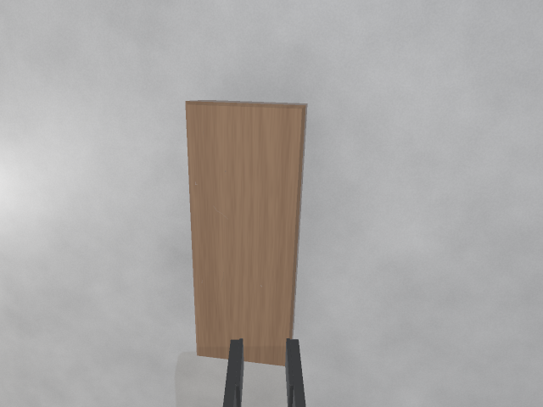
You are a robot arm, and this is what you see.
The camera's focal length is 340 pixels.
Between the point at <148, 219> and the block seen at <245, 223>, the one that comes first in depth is the block seen at <245, 223>.
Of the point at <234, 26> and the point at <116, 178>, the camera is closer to the point at <234, 26>.
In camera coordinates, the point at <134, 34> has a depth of 172 mm.
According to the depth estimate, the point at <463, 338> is 200 mm from the camera.
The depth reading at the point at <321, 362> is 218 mm.
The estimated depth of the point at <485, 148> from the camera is 167 mm.
